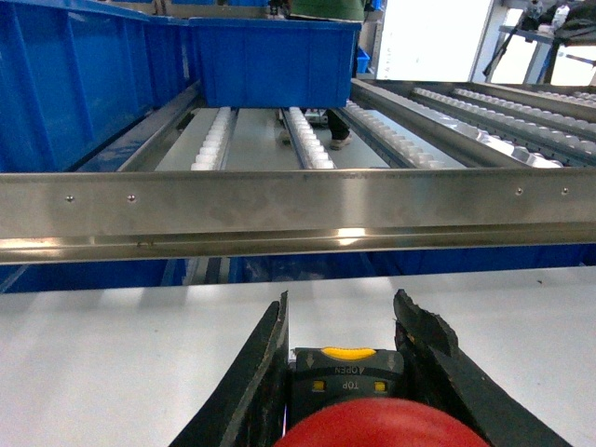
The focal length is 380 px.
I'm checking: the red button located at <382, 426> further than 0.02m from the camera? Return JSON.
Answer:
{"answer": true}
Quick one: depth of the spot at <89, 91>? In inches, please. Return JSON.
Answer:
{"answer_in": 18.1}
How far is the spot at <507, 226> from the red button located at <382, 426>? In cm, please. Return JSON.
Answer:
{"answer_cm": 43.7}
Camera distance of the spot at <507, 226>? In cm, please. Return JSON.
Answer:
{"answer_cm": 43.4}
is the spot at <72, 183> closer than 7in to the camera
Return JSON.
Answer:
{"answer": false}
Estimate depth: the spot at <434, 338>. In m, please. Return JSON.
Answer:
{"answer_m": 0.078}
